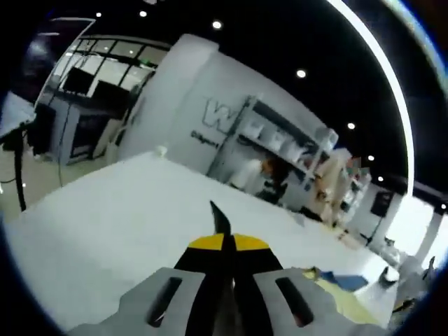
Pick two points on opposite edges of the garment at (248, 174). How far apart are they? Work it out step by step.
Real size ~ 23.9 cm
Endpoints: (235, 171), (257, 177)
Size in pixels = sqrt((257 - 235)**2 + (177 - 171)**2) = 23 px
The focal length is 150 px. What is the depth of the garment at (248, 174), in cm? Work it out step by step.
Distance = focal length * real size / size in pixels = 150 * 23.9 / 23 = 155.9 cm
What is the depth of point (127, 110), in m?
1.76
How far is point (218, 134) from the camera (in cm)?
260.3
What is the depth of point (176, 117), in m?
2.32
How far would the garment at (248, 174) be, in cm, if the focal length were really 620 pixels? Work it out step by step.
Distance = focal length * real size / size in pixels = 620 * 23.9 / 23 = 644.3 cm
